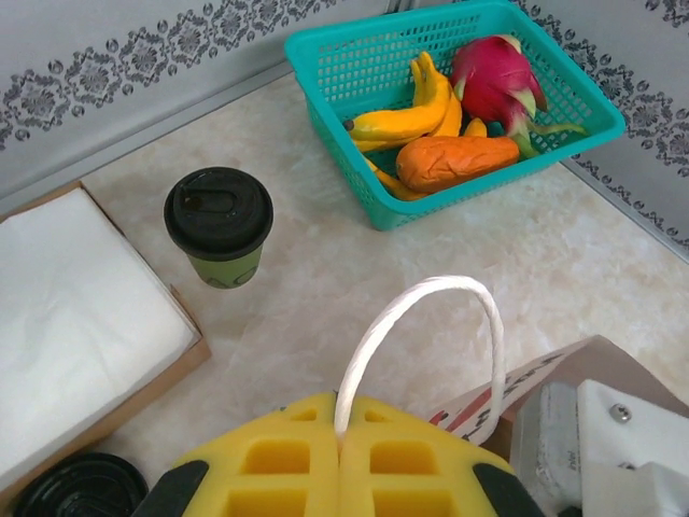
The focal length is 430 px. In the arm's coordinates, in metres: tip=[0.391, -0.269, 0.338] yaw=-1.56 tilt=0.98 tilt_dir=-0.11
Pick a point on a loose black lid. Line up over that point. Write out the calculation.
Loose black lid: pixel (75, 490)
Going straight down, the gripper lands at: (341, 416)
Gap right in the picture ≈ -0.151 m
Gap up in the picture ≈ -0.012 m
Picture right, in the arm's axes = (cos(yaw), sin(yaw)) = (cos(-1.56), sin(-1.56)) = (0.011, -1.000)
Picture up, in the arm's axes = (-sin(yaw), cos(yaw)) = (1.000, 0.011)
Move = gap right × picture right + gap up × picture up = -0.151 × (0.011, -1.000) + (-0.012) × (1.000, 0.011) = (-0.014, 0.151) m
New position = tip + move = (0.391, -0.269) + (-0.014, 0.151) = (0.377, -0.118) m
Length of the move = √((-0.014)² + 0.151²) = 0.152 m
Lined up before the move (within 0.02 m)? 0.152 ≥ 0.02, so no
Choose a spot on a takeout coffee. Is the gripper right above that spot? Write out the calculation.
Takeout coffee: pixel (219, 224)
Going straight down, the gripper lands at: (341, 416)
Gap right in the picture ≈ -0.063 m
Gap up in the picture ≈ 0.175 m
Picture right, in the arm's axes = (cos(yaw), sin(yaw)) = (cos(-1.56), sin(-1.56)) = (0.011, -1.000)
Picture up, in the arm's axes = (-sin(yaw), cos(yaw)) = (1.000, 0.011)
Move = gap right × picture right + gap up × picture up = -0.063 × (0.011, -1.000) + 0.175 × (1.000, 0.011) = (0.174, 0.065) m
New position = tip + move = (0.391, -0.269) + (0.174, 0.065) = (0.565, -0.204) m
Length of the move = √(0.174² + 0.065²) = 0.186 m
Lined up (within 0.02 m)? 0.186 ≥ 0.02, so no
